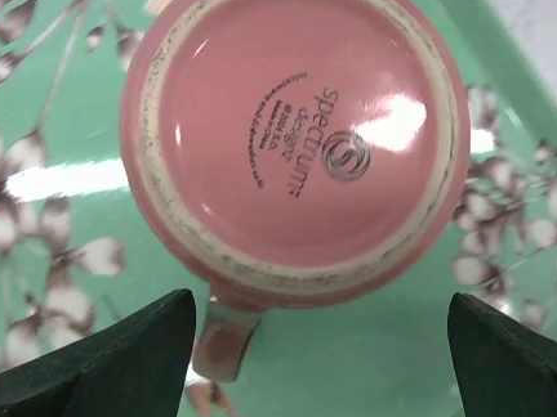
the depth move for the green tray near x=347, y=400 to reach the pink mug, relative to the camera, is closer
The green tray near x=347, y=400 is the target; the vertical direction the pink mug needs to travel in the image is down.
The gripper lines up with the green tray near x=347, y=400 by moving to the right.
